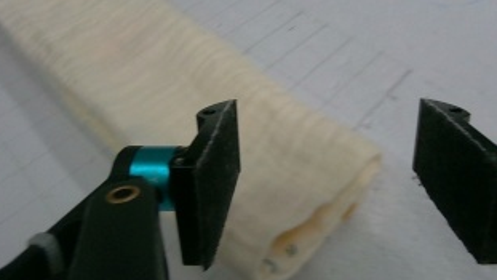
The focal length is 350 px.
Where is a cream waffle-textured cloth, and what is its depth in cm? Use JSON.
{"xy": [136, 66], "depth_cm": 16.6}
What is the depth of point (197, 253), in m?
0.070
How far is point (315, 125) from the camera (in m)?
0.142
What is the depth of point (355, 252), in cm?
12.7
